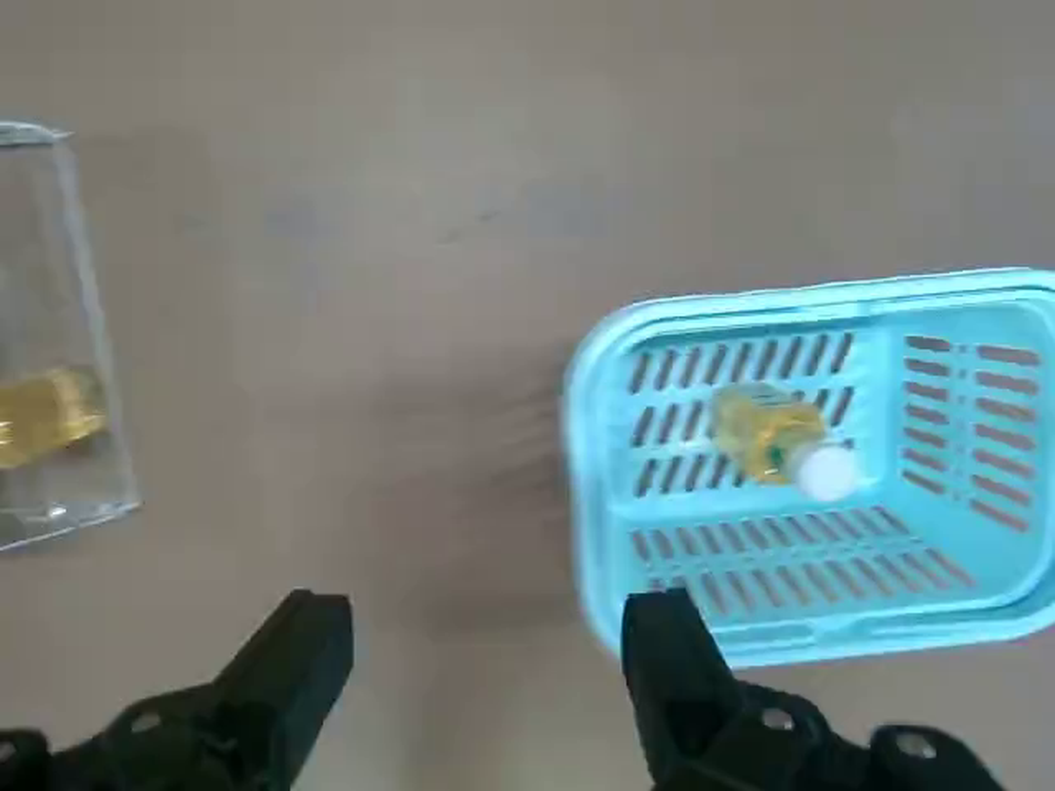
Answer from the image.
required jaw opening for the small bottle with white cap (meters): 0.065
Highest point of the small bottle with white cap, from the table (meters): 0.163
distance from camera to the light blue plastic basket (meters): 0.487
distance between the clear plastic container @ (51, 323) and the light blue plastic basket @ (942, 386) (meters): 0.713
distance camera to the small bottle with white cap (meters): 0.441
